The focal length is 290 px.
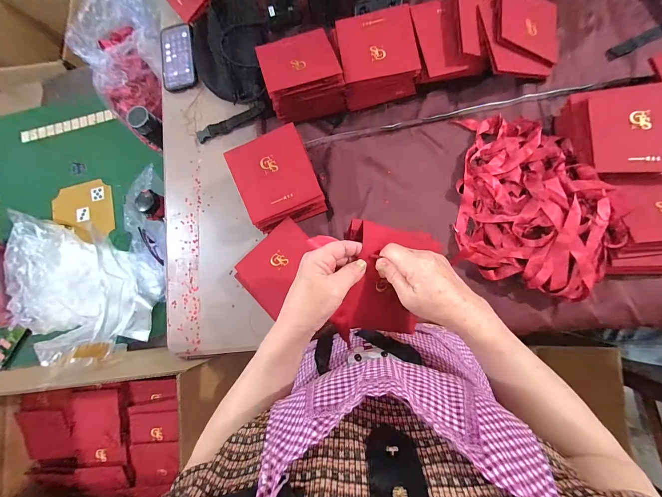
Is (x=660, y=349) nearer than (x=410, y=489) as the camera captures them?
No

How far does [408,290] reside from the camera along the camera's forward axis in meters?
0.313

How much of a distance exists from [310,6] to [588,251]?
2.324ft

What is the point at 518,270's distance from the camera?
49.7cm

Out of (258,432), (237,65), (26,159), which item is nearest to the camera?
(258,432)

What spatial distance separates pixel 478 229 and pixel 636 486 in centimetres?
37.4

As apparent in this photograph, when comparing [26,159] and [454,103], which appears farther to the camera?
[26,159]

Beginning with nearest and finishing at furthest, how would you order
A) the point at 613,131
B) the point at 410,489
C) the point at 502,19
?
1. the point at 410,489
2. the point at 613,131
3. the point at 502,19

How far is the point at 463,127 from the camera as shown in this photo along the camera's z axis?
581 mm

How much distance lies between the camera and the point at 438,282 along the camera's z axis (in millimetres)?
302

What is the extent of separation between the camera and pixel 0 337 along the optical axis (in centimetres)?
90.1

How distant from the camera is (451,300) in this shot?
297 millimetres

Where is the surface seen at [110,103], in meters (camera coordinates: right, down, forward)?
(-0.650, -0.428, 0.846)

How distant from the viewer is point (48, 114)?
3.378ft

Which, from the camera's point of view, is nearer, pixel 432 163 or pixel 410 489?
pixel 410 489

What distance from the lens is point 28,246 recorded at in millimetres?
838

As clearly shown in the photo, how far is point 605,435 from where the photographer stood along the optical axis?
0.288 meters

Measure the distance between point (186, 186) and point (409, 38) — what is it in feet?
1.765

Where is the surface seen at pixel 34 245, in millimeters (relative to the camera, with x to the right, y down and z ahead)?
(-874, -8, 845)

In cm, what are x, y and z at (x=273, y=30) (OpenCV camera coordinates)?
(-12.7, -48.2, 63.5)

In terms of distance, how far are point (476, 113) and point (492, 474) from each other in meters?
0.606

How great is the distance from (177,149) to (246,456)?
61.7 centimetres

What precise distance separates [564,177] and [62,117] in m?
1.523
